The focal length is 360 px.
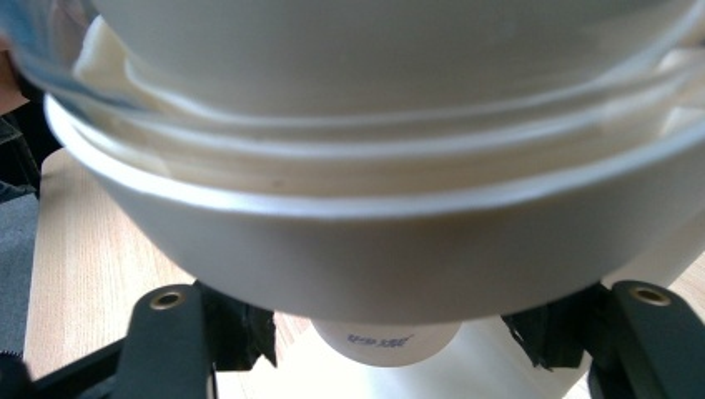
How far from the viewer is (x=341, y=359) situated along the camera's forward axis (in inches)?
7.49

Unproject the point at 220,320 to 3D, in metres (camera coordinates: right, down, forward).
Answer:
(-0.025, 0.023, 0.068)

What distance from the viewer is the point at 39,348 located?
0.727 ft

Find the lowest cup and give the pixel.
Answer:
(379, 341)

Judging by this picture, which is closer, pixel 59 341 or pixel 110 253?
pixel 59 341

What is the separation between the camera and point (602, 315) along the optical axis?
66 millimetres

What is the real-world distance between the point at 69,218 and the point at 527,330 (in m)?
0.36

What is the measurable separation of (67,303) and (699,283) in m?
0.40

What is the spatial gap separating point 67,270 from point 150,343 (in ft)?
0.91

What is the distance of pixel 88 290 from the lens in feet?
0.82

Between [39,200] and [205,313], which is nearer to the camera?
[205,313]

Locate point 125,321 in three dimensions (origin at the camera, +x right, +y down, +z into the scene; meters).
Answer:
(-0.145, 0.079, 0.230)

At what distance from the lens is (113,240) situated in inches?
11.15

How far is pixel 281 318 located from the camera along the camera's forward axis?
0.22 metres

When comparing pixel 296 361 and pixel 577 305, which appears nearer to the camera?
pixel 577 305

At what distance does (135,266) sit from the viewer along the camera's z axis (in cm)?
26.2

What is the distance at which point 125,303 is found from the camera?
23.9cm
